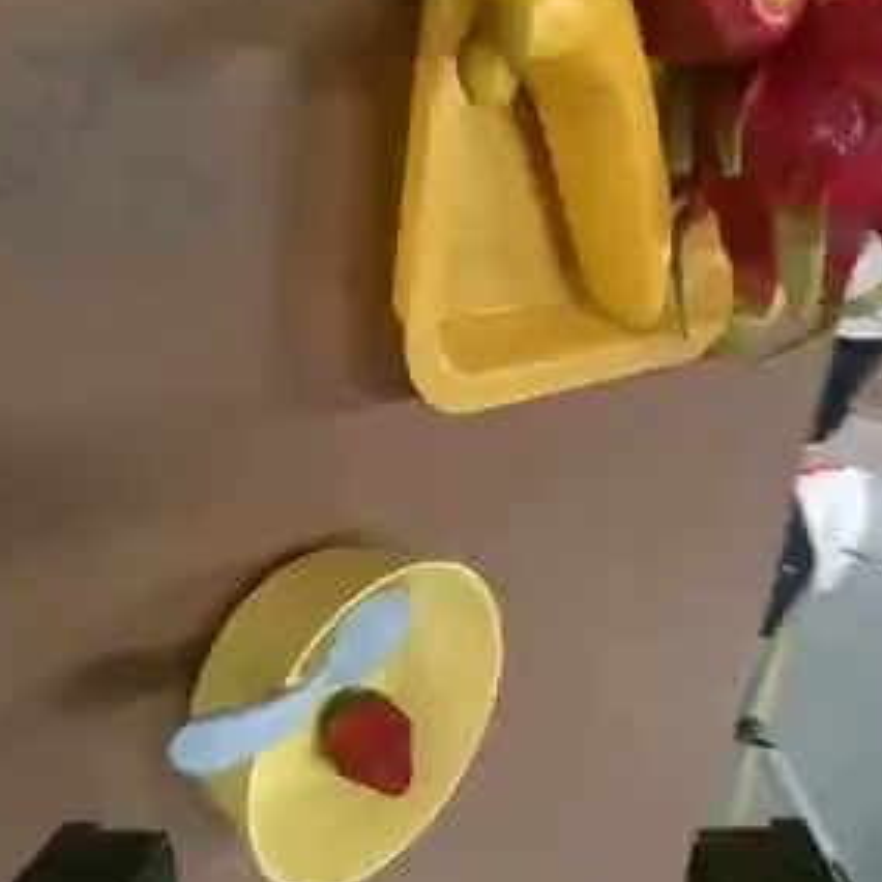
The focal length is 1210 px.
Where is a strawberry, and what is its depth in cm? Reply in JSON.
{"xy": [371, 743], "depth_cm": 43.2}
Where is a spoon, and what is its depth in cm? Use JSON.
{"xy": [234, 737], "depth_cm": 32.1}
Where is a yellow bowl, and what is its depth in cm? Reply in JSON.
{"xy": [420, 656], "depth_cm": 44.5}
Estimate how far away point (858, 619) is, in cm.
430.9
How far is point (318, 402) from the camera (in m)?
0.395
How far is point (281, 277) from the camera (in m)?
0.365
